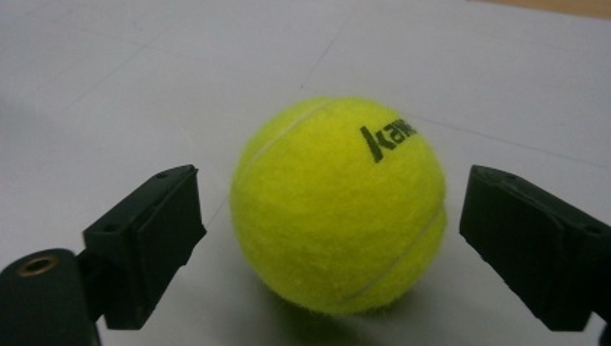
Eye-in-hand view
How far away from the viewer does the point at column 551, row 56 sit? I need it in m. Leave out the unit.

0.203

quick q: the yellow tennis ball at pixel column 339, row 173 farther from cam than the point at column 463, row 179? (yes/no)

No

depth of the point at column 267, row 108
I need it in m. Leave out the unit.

0.178

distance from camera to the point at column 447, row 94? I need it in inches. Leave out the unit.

7.2

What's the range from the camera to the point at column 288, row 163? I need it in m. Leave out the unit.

0.074

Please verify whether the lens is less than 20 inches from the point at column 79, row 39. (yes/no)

Yes

